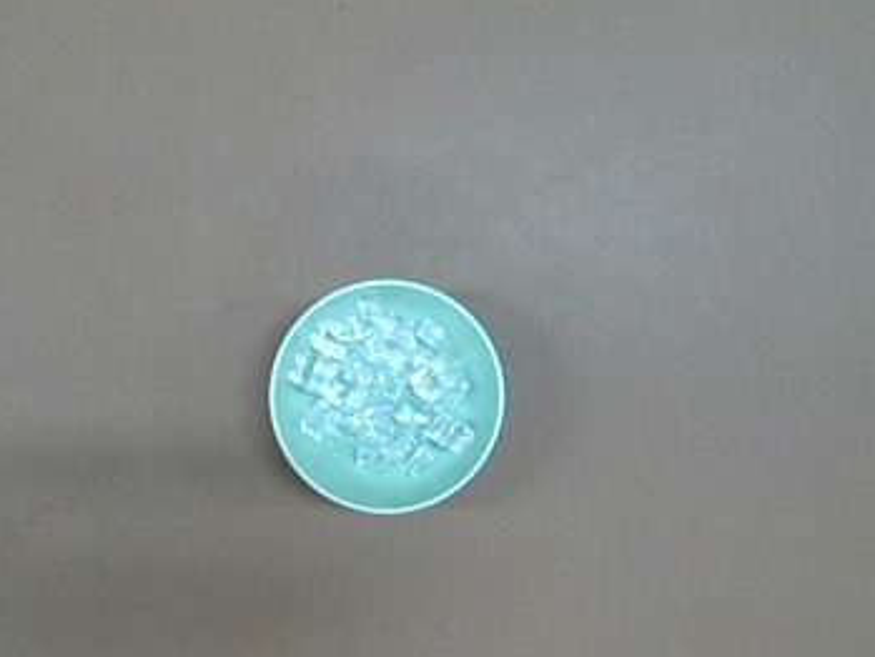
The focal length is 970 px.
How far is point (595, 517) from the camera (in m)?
0.612
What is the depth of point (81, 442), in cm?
62.0
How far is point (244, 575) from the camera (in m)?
0.626
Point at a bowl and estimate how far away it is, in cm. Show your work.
Pixel: (384, 492)
Edge pixels: (269, 396), (502, 396)
Span in pixels = 502 - 269 = 233 px
Physical span: about 13.6 cm
Depth = focal length * physical span / span in pixels = 970 * 13.6 / 233 = 56.6 cm
